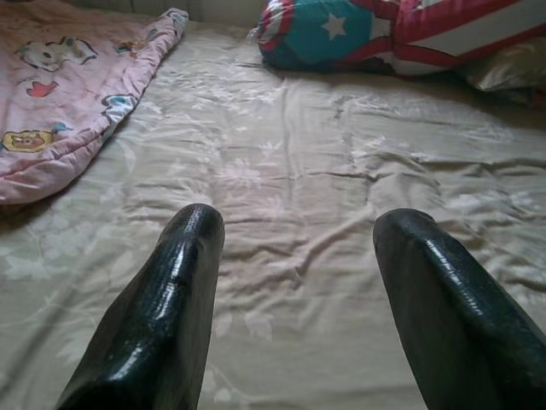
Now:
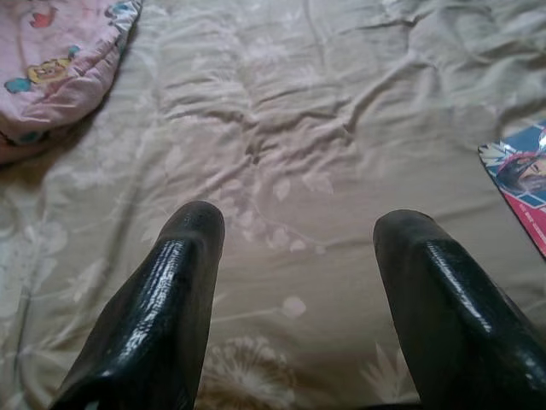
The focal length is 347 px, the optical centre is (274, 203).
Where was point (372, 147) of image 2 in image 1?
[318, 296]
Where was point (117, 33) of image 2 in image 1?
[106, 124]
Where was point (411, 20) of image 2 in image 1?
[373, 176]
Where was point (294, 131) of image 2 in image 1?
[249, 263]
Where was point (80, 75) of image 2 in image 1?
[55, 158]
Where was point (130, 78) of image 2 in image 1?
[105, 166]
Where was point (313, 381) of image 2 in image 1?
out of view
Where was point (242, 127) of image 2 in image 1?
hidden
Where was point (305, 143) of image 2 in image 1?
[256, 278]
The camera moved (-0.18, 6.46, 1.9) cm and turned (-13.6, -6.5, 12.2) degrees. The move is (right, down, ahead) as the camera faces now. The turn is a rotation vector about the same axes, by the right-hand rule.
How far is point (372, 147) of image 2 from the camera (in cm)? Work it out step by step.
Match in image 1: (318, 296)
Lens distortion: small
Corrected for the turn = (318, 296) rotated by (13.6, 6.5, -12.2) degrees = (367, 198)
Disparity in y = 198 - 147 = 51 px
Pixels from centre = 198 - 203 = -5 px
Depth = (focal length * move down - pixels from centre * move ahead) / disparity = (347 * 6.46 - (-5) * 1.9) / 51 = (2241.62 - (-9.5)) / 51 = 2251.12 / 51 = 44.1 cm
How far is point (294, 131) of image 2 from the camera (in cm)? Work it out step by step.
Match in image 1: (249, 263)
Lens distortion: small
Corrected for the turn = (249, 263) rotated by (13.6, 6.5, -12.2) degrees = (293, 180)
Disparity in y = 180 - 131 = 49 px
Pixels from centre = 180 - 203 = -23 px
Depth = (focal length * move down - pixels from centre * move ahead) / disparity = (347 * 6.46 - (-23) * 1.9) / 49 = (2241.62 - (-43.7)) / 49 = 2285.32 / 49 = 46.6 cm
